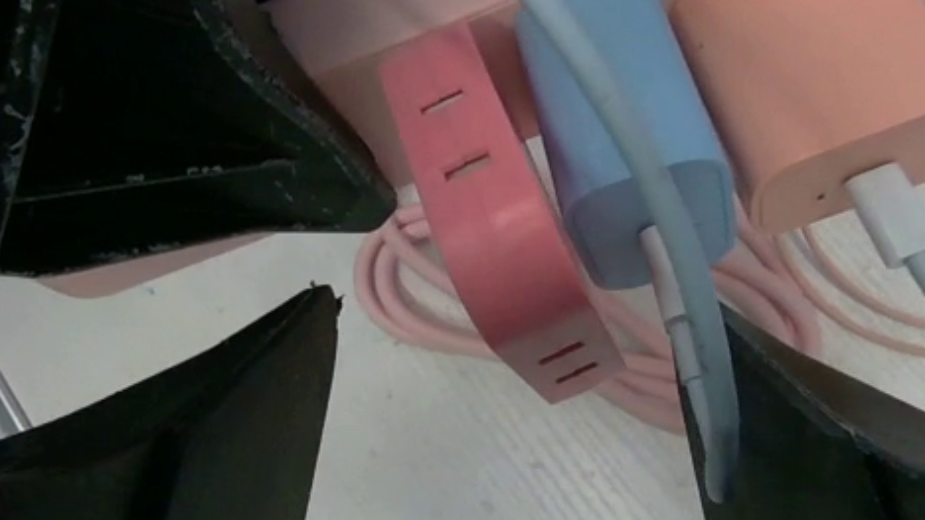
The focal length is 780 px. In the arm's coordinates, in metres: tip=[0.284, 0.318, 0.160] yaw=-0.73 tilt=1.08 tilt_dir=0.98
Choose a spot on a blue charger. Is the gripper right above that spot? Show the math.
Blue charger: pixel (615, 2)
Going straight down, the gripper lands at: (607, 332)
Error right in the picture ~ 0.026 m
Error up in the picture ~ 0.047 m
Picture right, in the arm's axes = (cos(yaw), sin(yaw)) = (cos(-0.73), sin(-0.73)) = (0.745, -0.667)
Picture up, in the arm's axes = (-sin(yaw), cos(yaw)) = (0.667, 0.745)
Move = error right * picture right + error up * picture up = 0.026 * (0.745, -0.667) + 0.047 * (0.667, 0.745) = (0.051, 0.018) m
Target = tip + move = (0.284, 0.318) + (0.051, 0.018) = (0.335, 0.336) m
Length of the move = sqrt(0.051**2 + 0.018**2) = 0.054 m
Lined up (within 0.02 m)? 0.054 >= 0.02, so no
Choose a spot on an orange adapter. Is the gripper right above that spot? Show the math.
Orange adapter: pixel (831, 74)
Going straight down, the gripper lands at: (607, 332)
Error right in the picture ~ 0.059 m
Error up in the picture ~ 0.036 m
Picture right, in the arm's axes = (cos(yaw), sin(yaw)) = (cos(-0.73), sin(-0.73)) = (0.745, -0.667)
Picture up, in the arm's axes = (-sin(yaw), cos(yaw)) = (0.667, 0.745)
Move = error right * picture right + error up * picture up = 0.059 * (0.745, -0.667) + 0.036 * (0.667, 0.745) = (0.068, -0.013) m
Target = tip + move = (0.284, 0.318) + (0.068, -0.013) = (0.352, 0.305) m
Length of the move = sqrt(0.068**2 + (-0.013)**2) = 0.069 m
Lined up (within 0.02 m)? 0.069 >= 0.02, so no
